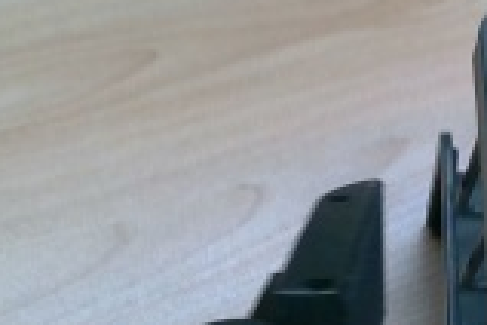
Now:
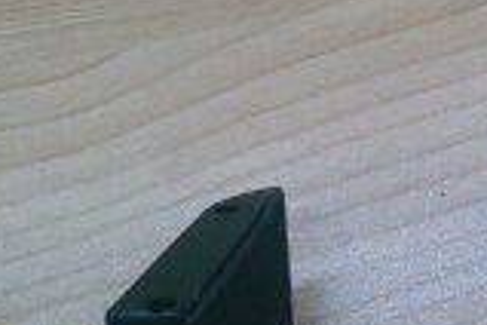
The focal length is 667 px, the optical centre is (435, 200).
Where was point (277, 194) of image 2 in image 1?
on the gripper
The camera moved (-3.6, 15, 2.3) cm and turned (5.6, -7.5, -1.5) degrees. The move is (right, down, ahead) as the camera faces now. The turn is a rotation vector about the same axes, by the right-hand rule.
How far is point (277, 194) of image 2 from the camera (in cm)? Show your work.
Same point in image 1: it moves with the camera, so can't triangulate
Depth ≈ 9.1 cm
